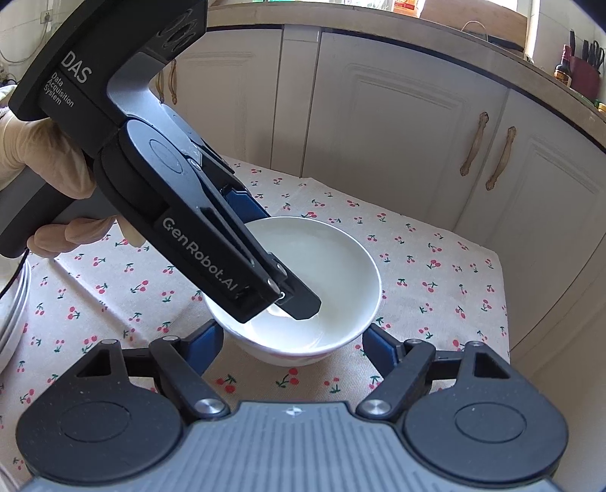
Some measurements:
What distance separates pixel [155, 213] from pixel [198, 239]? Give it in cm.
It comes to 1.6 cm.
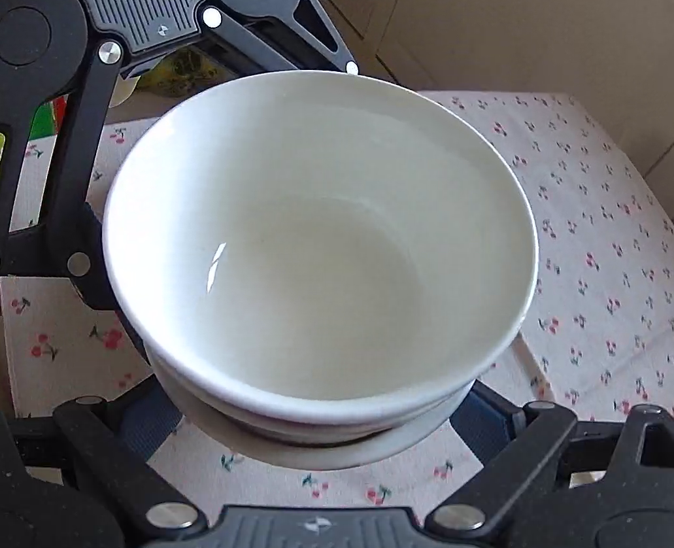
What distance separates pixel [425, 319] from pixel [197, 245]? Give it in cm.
It comes to 6.9 cm.
